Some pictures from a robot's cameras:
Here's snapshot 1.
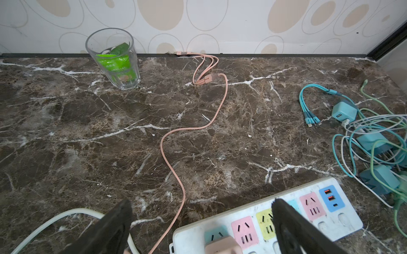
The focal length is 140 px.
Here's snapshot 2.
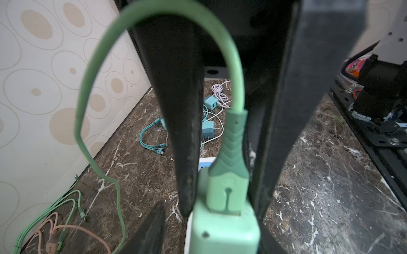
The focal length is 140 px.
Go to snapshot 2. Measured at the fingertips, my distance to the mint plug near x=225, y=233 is 0.04 metres.
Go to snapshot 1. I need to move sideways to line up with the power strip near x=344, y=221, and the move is 0.23 metres to the right.
